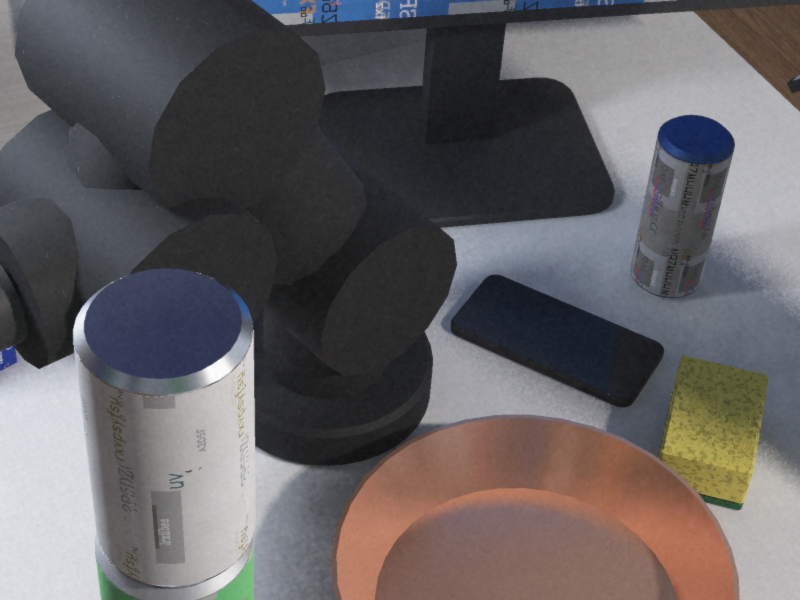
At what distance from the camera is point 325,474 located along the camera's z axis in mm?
1060

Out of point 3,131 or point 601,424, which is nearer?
point 601,424

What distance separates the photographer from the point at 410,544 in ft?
3.339

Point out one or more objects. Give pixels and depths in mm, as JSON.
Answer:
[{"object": "sponge", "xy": [714, 429], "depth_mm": 1053}, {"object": "can", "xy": [169, 424], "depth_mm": 593}]

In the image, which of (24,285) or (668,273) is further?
(668,273)

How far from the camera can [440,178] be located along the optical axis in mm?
1268

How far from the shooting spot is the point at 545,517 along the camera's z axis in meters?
1.039

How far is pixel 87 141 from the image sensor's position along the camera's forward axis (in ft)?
2.699

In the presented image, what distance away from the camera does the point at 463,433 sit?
103.9cm

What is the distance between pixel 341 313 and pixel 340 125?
0.374 m

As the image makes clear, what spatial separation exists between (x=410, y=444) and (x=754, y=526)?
229 millimetres

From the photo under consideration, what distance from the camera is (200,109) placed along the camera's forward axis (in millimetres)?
784

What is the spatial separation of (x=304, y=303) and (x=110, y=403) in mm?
383

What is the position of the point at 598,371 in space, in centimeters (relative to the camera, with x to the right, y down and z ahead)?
(13.7, 4.9, 112.9)

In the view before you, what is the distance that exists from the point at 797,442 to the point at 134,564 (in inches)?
22.97

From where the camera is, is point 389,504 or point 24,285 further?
point 389,504

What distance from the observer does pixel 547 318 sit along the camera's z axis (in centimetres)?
116.4

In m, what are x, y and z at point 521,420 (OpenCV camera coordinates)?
(0.078, 0.077, 1.044)
